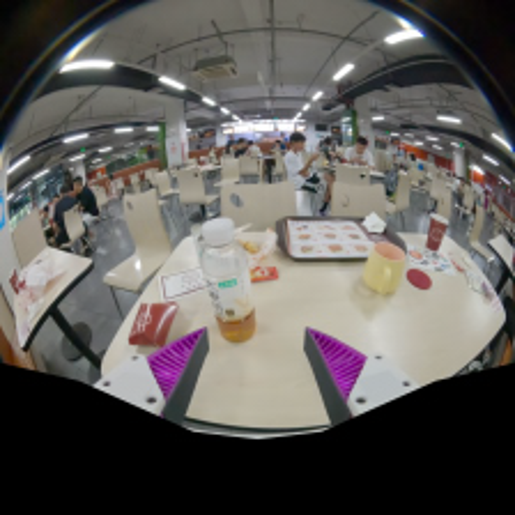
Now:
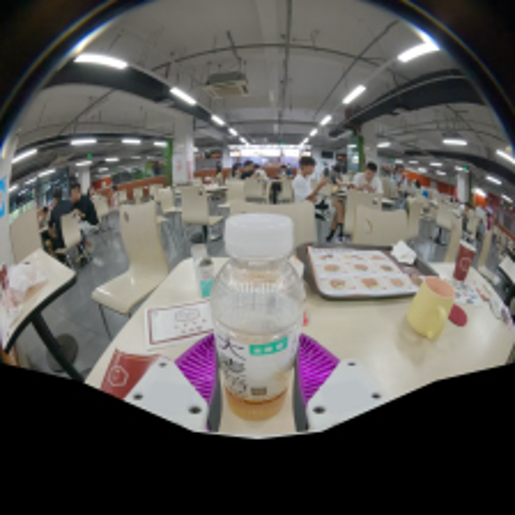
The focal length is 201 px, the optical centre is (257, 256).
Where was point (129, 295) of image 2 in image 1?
[138, 274]
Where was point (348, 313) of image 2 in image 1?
[311, 271]
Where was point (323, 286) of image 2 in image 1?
[294, 250]
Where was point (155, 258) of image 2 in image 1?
[159, 239]
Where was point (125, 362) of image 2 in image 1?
[148, 309]
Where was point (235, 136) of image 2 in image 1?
[227, 115]
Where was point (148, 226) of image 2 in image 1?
[151, 211]
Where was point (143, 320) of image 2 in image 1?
[158, 285]
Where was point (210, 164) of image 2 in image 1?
[204, 143]
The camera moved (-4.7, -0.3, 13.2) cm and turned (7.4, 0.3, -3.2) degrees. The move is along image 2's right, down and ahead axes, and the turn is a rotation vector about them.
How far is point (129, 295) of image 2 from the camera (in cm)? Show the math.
Same point in image 1: (138, 274)
Lens distortion: too large to triangulate
Depth by eye ~ 91.3 cm
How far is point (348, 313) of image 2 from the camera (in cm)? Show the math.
Same point in image 1: (311, 271)
Lens distortion: too large to triangulate
Depth by eye ~ 35.0 cm
